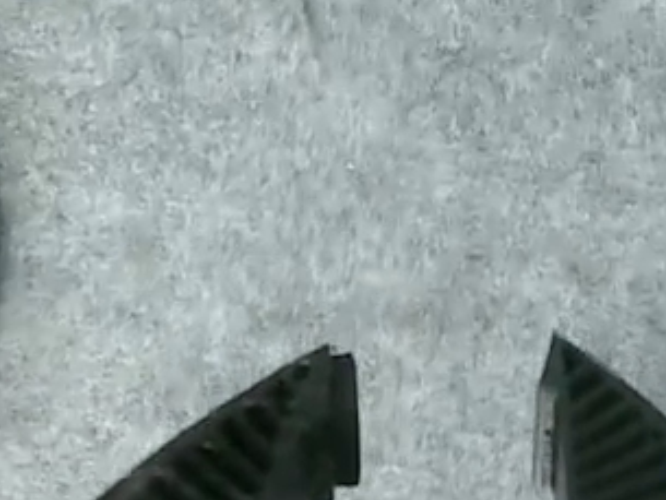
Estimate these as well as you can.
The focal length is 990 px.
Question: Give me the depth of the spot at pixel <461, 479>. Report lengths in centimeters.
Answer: Close to 26.1 centimetres.

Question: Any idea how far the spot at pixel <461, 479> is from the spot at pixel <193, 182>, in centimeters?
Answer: Around 10.4 centimetres.

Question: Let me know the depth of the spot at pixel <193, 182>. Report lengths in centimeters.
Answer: About 24.0 centimetres.

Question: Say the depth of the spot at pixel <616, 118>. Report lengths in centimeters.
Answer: 22.0 centimetres or so.

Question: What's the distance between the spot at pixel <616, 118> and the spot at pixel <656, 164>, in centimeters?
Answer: ~1.4 centimetres

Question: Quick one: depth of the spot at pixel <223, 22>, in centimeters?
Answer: 22.4 centimetres, roughly.

